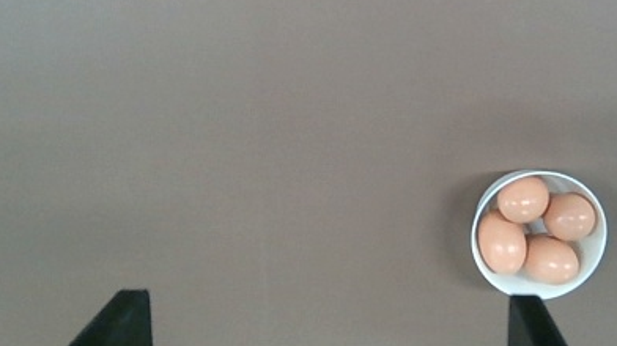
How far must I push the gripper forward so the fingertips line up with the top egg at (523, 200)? 13.7 in.
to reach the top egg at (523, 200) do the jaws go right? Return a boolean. True
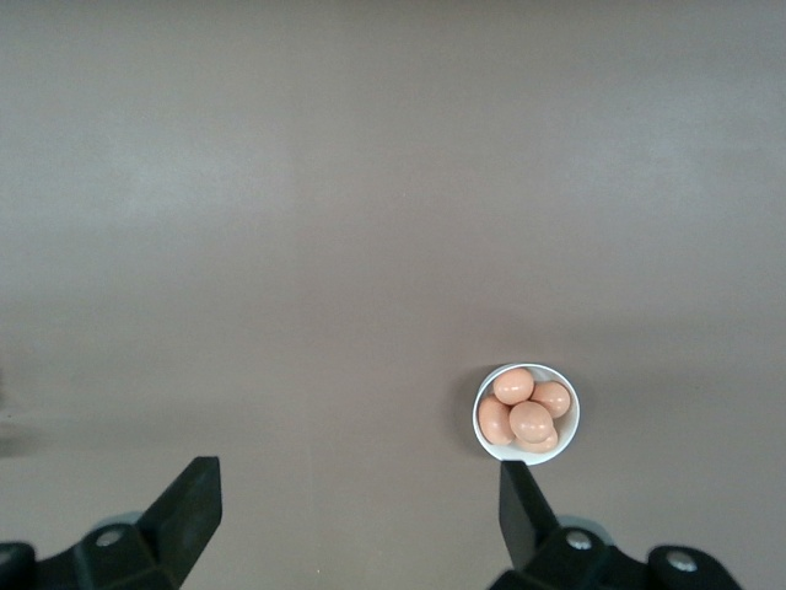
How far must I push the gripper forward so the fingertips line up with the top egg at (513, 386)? 13.6 in.
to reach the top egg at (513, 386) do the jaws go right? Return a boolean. True
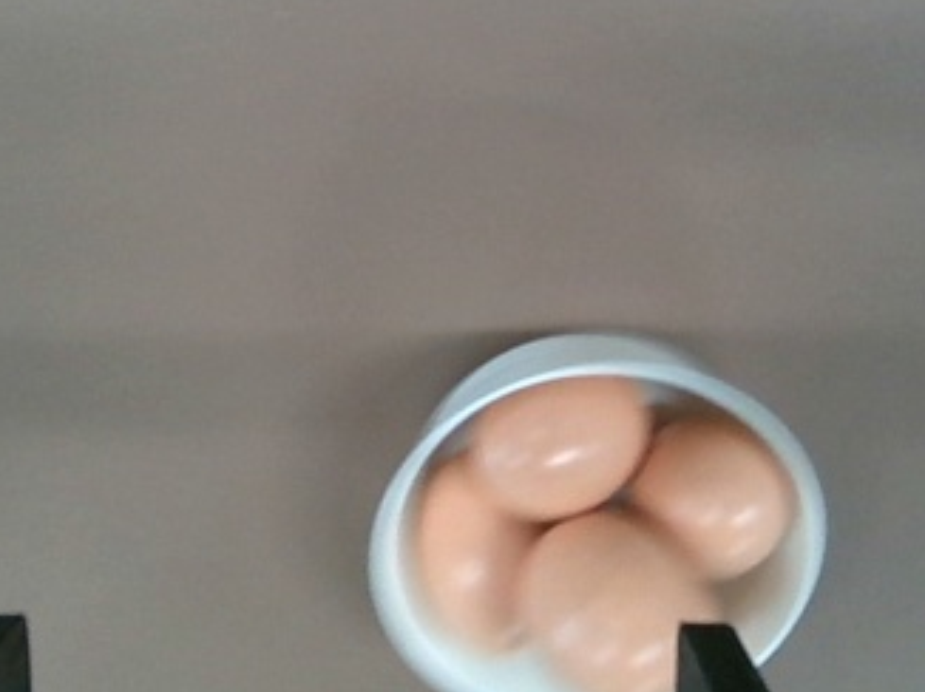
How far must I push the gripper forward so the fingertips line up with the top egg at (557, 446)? 4.6 in.
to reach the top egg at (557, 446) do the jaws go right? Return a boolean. True
